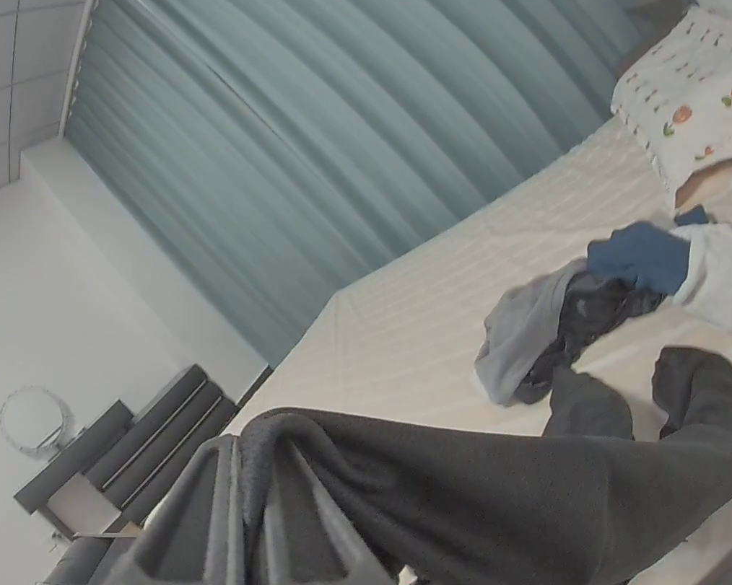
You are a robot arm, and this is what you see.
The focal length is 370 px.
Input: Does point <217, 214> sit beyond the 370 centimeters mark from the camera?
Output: no
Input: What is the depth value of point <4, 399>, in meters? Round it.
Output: 1.89 meters
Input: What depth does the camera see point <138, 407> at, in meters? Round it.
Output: 2.63 meters
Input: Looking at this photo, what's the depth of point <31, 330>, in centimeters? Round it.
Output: 216 centimeters
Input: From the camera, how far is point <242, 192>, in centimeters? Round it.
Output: 217 centimeters
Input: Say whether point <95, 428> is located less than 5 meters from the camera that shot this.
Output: yes
